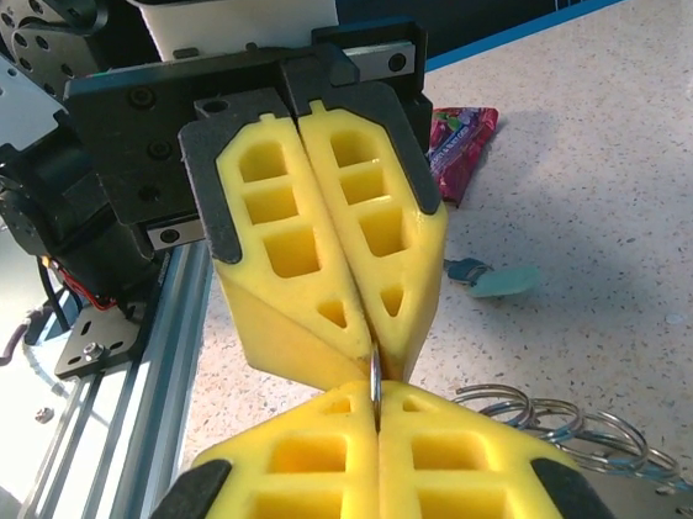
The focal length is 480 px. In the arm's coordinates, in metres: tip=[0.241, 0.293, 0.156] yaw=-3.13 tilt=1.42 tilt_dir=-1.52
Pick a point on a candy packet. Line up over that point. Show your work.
Candy packet: pixel (461, 131)
Going straight down, the gripper lands at: (378, 407)
Error right in the image ≈ 0.047 m
Error up in the image ≈ 0.333 m
Image right, in the arm's axes = (cos(yaw), sin(yaw)) = (cos(-3.13), sin(-3.13)) = (-1.000, -0.012)
Image up, in the arm's axes = (-sin(yaw), cos(yaw)) = (0.012, -1.000)
Move = error right × image right + error up × image up = 0.047 × (-1.000, -0.012) + 0.333 × (0.012, -1.000) = (-0.043, -0.334) m
Target = tip + move = (0.241, 0.293) + (-0.043, -0.334) = (0.198, -0.041) m
Length of the move = √((-0.043)² + (-0.334)²) = 0.337 m
Lined up to begin with (within 0.02 m)? 0.337 ≥ 0.02, so no
